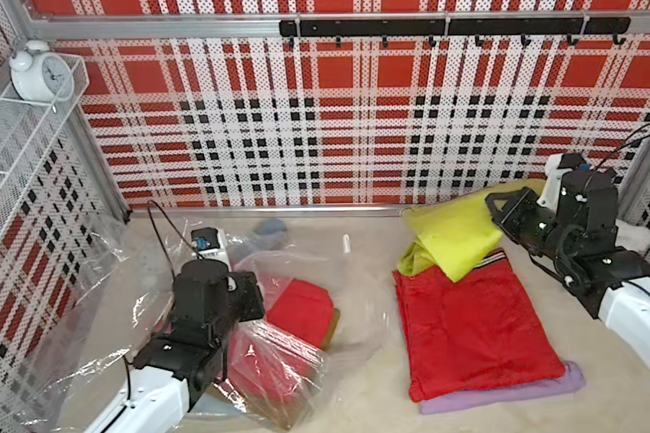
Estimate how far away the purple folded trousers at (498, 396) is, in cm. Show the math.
Real span ≈ 28.1 cm
Edge pixels: (419, 408), (576, 384)
Span in the image = √((576 - 419)² + (408 - 384)²) = 159 px
Focal length ≈ 530 px
Depth = focal length × real span / span in the image = 530 × 28.1 / 159 = 93.7 cm
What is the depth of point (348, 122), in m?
1.117
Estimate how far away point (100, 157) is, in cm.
114.1
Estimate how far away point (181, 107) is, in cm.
106.8
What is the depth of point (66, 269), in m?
1.062
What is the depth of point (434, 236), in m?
0.816
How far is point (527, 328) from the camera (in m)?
0.976
